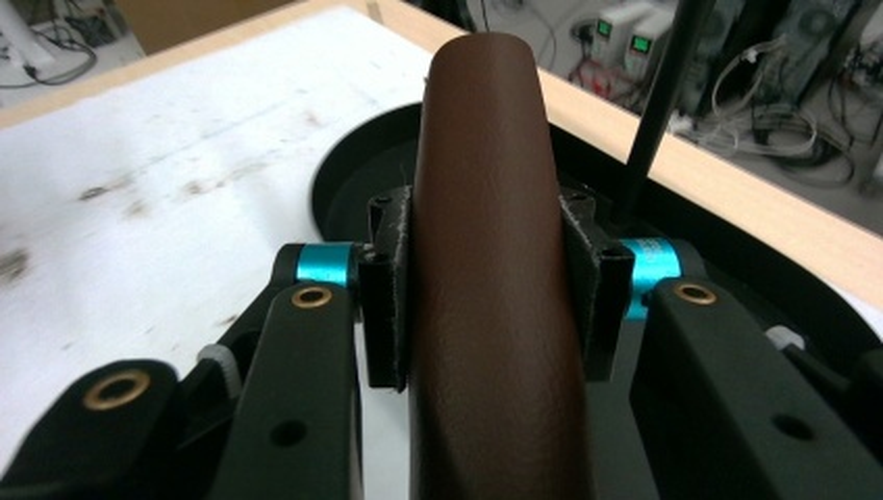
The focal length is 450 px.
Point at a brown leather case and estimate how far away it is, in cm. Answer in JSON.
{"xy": [490, 273], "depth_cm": 9.3}
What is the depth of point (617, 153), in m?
0.326
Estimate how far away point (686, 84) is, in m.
1.289
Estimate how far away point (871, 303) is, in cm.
23.2
